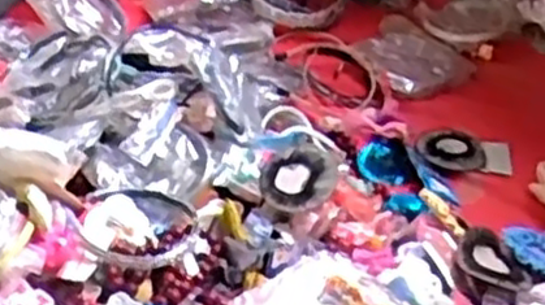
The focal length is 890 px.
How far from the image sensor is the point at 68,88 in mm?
1179

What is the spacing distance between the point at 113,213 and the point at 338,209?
0.264m

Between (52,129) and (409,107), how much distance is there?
1.749 ft

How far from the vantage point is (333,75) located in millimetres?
1409

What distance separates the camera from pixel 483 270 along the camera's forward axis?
39.10 inches

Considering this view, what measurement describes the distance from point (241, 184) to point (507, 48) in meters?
0.571

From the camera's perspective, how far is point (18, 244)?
0.950 meters

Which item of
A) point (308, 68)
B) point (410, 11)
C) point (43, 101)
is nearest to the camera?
point (43, 101)

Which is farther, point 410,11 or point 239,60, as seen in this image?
point 410,11

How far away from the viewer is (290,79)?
1.316 m

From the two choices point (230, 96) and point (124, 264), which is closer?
point (124, 264)

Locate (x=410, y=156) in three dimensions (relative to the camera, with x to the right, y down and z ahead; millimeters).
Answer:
(187, 5, 1216)

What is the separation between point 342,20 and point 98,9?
1.364ft

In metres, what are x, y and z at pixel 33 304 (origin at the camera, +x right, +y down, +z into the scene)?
(-0.253, 0.160, 0.955)

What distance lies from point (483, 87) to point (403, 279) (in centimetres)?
51.0

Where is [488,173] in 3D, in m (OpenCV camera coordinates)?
(0.300, 0.028, 1.250)

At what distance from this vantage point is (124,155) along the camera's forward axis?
110.5 centimetres

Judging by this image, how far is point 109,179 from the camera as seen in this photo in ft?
3.719

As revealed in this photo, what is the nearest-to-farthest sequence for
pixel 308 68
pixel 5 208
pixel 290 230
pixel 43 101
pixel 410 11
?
pixel 5 208, pixel 290 230, pixel 43 101, pixel 308 68, pixel 410 11

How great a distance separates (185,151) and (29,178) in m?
0.204

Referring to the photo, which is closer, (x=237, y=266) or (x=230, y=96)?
(x=237, y=266)

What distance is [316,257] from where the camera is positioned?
1.003m

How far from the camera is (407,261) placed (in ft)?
3.268
